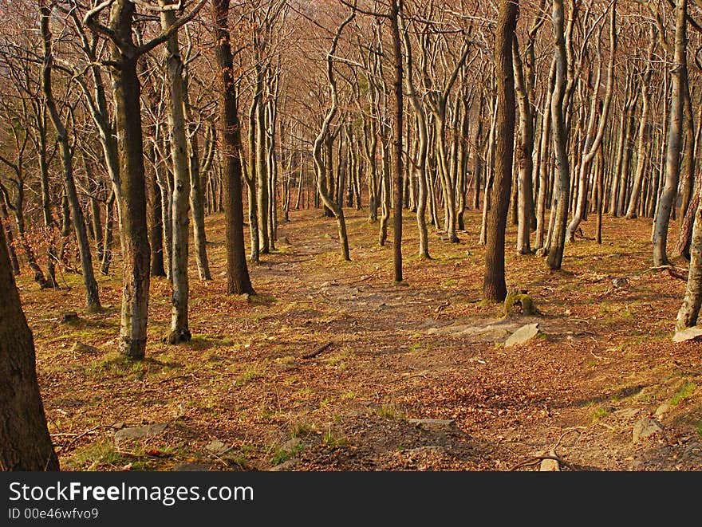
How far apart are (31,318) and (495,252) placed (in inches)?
467

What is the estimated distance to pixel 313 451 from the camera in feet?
17.5

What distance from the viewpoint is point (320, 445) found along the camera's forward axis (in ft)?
18.1

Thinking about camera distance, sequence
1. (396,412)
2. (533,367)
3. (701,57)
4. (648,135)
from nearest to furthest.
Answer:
(396,412), (533,367), (701,57), (648,135)

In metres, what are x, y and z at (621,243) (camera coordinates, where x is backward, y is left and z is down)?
(-17.70, -9.42, -0.69)

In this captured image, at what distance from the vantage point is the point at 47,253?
15164 mm

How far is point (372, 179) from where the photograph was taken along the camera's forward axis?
29.8m

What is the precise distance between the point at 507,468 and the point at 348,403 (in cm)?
263

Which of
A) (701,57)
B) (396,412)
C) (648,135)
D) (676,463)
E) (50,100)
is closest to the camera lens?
(676,463)

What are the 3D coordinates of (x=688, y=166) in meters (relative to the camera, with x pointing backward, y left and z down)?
(-14.96, -9.93, -2.86)

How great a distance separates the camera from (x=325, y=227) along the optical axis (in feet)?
106

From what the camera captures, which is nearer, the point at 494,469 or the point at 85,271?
the point at 494,469

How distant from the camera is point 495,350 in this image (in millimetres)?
9039

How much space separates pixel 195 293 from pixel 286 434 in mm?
10067

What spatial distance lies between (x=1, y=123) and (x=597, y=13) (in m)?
26.4

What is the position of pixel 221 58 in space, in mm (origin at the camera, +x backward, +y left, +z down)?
(-12891, 3283, -5192)

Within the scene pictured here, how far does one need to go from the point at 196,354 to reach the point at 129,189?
137 inches

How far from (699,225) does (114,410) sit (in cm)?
855

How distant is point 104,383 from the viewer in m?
8.30

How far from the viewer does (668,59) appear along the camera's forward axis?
21.6m

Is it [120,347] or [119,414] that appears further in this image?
[120,347]

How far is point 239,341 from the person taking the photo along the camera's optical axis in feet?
35.8

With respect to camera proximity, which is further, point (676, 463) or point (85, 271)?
point (85, 271)
